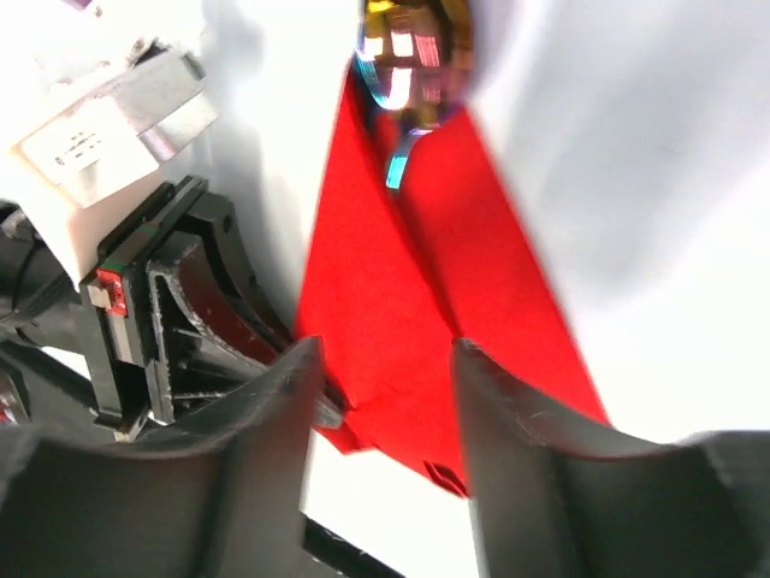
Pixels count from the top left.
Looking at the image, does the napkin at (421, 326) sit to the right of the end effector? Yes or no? yes
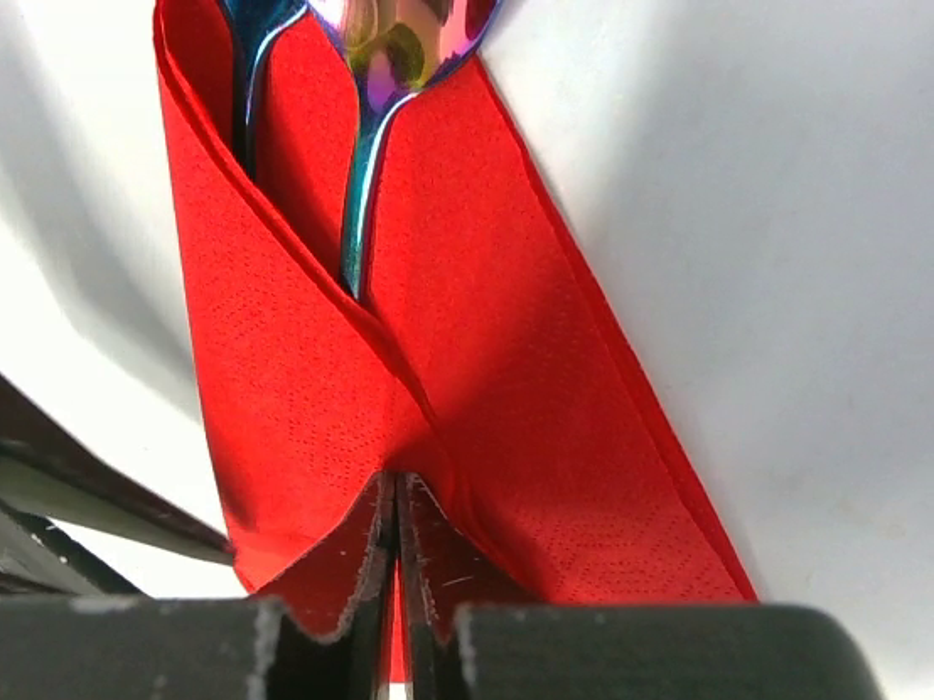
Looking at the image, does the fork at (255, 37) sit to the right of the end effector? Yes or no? no
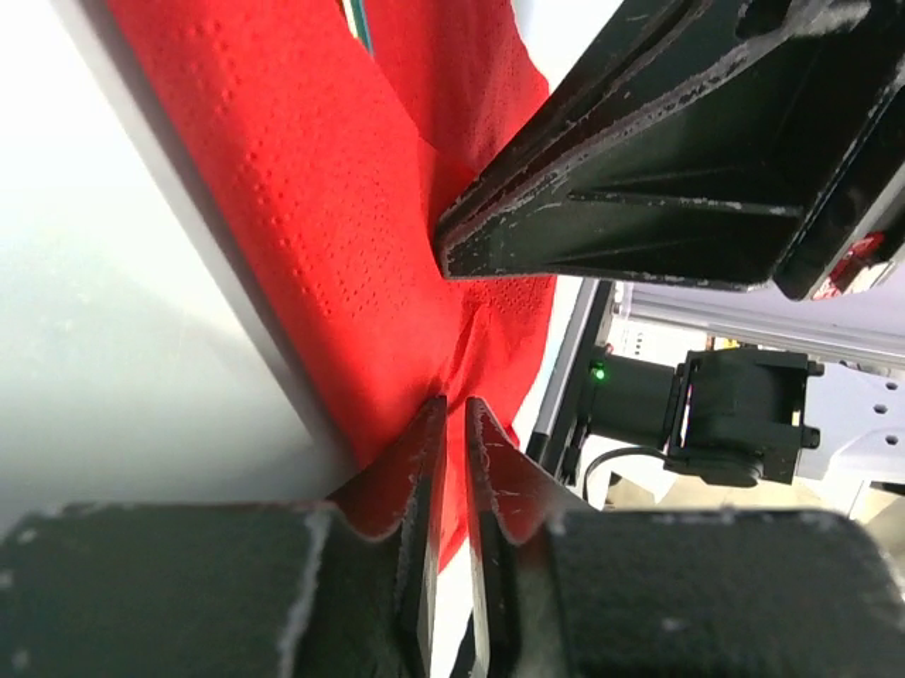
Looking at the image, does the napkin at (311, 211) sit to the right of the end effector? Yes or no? no
